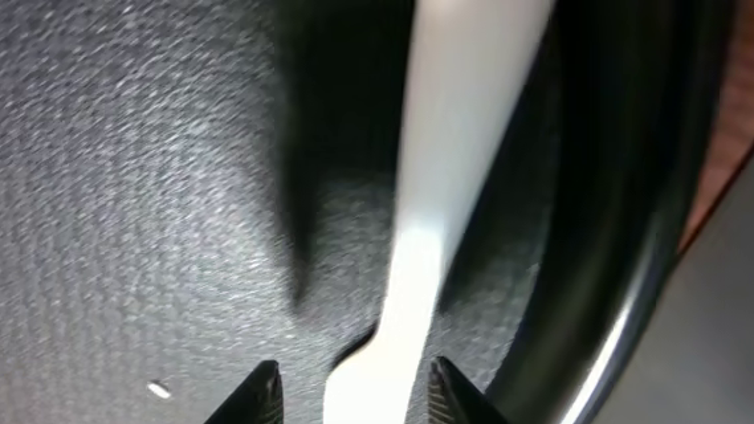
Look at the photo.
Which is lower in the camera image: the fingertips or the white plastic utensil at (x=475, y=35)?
the fingertips
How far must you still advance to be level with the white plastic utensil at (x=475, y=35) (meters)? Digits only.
0.010
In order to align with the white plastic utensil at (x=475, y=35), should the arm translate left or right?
right
